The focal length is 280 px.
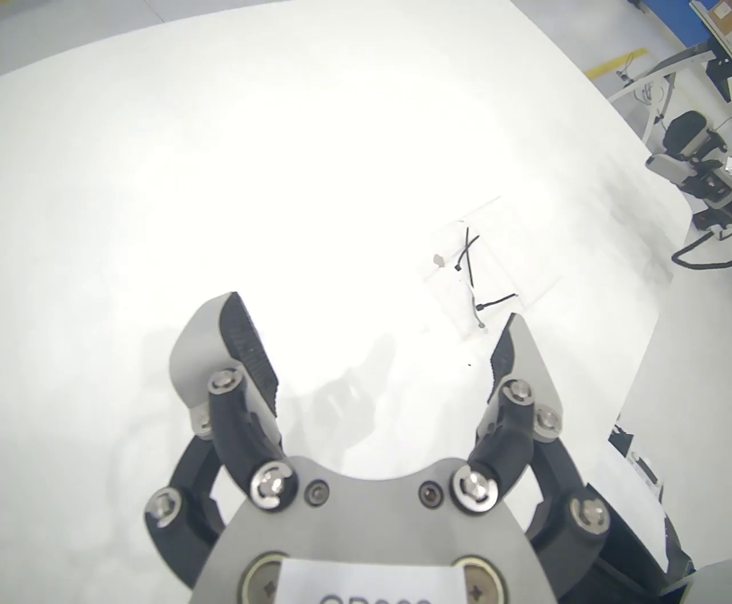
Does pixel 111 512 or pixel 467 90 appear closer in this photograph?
pixel 111 512

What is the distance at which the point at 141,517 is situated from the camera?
0.472 feet

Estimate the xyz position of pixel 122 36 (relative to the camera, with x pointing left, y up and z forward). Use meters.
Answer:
(0.234, 0.248, 0.224)

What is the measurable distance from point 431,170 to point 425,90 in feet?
0.404

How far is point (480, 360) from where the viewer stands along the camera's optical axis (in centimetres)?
23.9

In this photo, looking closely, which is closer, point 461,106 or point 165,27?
point 165,27

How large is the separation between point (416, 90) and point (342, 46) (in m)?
0.098

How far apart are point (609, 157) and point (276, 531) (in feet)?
2.003

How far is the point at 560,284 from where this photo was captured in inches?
11.63

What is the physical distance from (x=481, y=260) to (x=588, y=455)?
21.0cm

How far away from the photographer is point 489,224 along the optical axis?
28.9cm

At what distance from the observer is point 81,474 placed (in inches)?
5.57

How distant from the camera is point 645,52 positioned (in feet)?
8.980

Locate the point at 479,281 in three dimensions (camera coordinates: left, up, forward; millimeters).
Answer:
(-103, 20, 263)

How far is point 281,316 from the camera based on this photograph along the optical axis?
200 millimetres

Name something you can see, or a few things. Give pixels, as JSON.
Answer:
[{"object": "clear sheet", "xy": [497, 227]}, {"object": "black zip ties", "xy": [470, 270]}]

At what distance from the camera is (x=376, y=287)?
22.9 centimetres

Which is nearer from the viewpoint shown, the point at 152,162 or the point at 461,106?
the point at 152,162
